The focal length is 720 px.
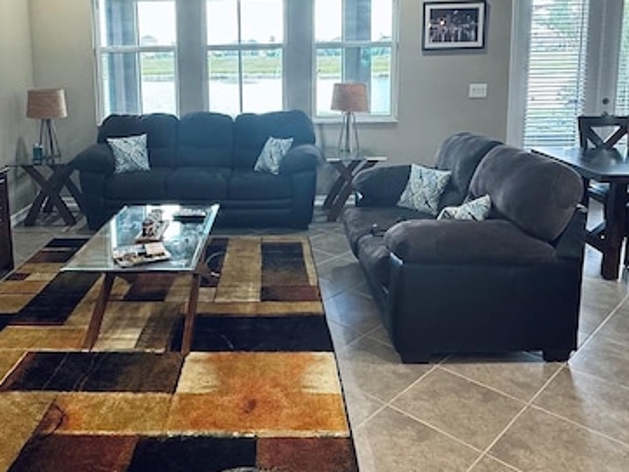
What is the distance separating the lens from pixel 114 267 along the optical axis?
11.6ft

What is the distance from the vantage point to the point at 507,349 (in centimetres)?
357

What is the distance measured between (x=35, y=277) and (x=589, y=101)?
214 inches

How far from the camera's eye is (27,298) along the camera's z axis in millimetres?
4384

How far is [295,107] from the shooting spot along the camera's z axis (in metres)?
7.22

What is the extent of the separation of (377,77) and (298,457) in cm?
524

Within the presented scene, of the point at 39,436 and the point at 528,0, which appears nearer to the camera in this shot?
the point at 39,436

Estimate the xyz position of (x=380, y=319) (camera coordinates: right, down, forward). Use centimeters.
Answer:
(37, 47, 411)

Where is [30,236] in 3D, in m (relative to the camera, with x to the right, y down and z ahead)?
(-2.48, 0.00, 6.14)

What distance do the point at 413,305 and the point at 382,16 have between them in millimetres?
4389

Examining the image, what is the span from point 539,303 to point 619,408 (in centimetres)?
60

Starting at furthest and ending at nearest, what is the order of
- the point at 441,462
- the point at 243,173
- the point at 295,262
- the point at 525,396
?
the point at 243,173
the point at 295,262
the point at 525,396
the point at 441,462

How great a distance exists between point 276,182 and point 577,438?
150 inches

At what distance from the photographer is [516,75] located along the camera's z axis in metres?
7.24

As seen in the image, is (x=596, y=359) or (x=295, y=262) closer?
(x=596, y=359)

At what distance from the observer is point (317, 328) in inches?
155

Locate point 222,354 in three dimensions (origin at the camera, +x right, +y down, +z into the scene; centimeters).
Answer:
(-46, 59, 354)

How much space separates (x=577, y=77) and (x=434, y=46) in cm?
142

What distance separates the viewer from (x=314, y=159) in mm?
6231

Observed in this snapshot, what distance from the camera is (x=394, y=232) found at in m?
3.59

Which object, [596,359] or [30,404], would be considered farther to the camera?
[596,359]

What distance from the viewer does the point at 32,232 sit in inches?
247

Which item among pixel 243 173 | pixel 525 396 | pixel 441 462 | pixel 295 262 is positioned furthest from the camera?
pixel 243 173
